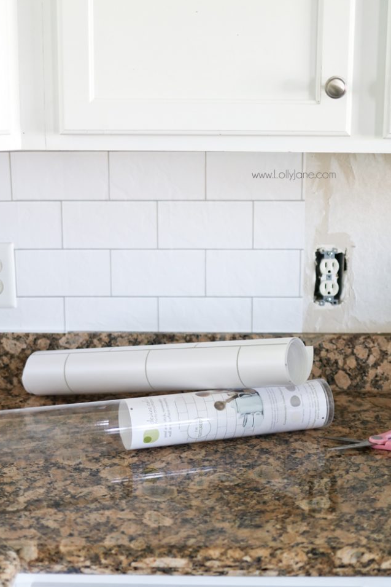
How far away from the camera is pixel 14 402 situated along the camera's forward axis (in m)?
1.41

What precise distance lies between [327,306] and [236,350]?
1.07 ft

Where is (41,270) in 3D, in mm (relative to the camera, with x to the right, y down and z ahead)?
(-333, -49, 1530)

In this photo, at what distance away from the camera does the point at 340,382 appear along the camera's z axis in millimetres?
1498

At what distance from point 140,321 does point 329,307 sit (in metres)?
0.41

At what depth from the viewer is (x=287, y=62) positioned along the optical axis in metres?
1.10

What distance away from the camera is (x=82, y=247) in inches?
59.7

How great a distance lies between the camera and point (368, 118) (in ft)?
3.69

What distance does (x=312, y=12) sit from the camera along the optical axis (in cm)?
109

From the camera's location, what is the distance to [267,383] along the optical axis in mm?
1249

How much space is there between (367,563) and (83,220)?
914mm

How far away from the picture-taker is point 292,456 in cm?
117

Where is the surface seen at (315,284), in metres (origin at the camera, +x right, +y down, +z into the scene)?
(0.26, -0.02, 1.52)

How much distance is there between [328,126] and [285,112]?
7 centimetres

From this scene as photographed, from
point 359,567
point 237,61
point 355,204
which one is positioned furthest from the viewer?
point 355,204

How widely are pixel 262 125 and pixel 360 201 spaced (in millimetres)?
445

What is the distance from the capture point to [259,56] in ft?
3.61

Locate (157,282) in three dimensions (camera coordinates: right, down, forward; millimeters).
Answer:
(-82, -24, 1521)

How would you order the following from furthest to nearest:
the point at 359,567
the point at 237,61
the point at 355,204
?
the point at 355,204
the point at 237,61
the point at 359,567

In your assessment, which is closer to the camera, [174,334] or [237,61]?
[237,61]

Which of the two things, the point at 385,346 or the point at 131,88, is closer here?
the point at 131,88

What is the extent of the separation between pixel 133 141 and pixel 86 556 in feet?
2.07

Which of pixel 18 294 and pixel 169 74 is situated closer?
pixel 169 74
